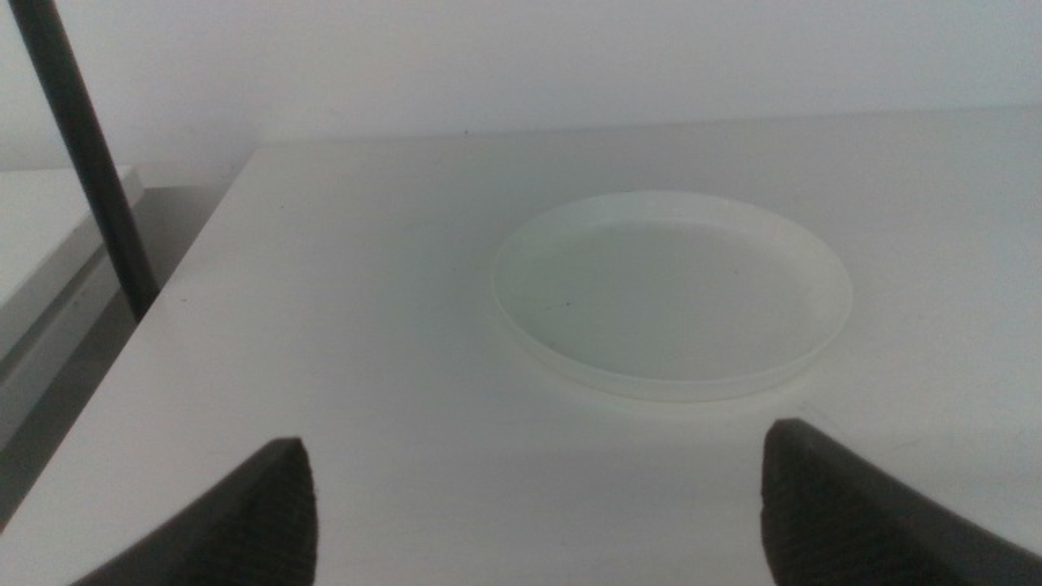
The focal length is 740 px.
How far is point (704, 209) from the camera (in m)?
0.466
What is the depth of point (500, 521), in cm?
28.3
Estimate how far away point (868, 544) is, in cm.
8.7
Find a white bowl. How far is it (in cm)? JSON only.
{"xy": [674, 293], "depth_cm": 40.7}
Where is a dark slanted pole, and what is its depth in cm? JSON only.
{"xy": [90, 155], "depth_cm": 40.5}
